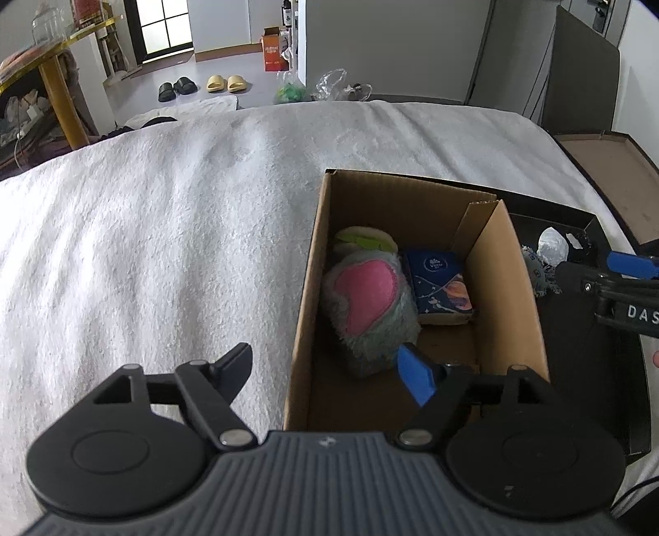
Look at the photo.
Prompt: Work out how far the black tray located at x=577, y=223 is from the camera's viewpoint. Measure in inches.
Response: 13.2 in

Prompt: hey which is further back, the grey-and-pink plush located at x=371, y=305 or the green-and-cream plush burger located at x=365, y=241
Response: The green-and-cream plush burger

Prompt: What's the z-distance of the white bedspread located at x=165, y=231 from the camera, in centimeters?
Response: 32.8 cm

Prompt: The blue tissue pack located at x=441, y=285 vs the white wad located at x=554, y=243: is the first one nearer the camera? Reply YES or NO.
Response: YES

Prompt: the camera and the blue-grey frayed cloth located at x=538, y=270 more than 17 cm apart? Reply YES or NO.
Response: YES

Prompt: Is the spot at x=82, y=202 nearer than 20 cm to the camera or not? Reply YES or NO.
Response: NO

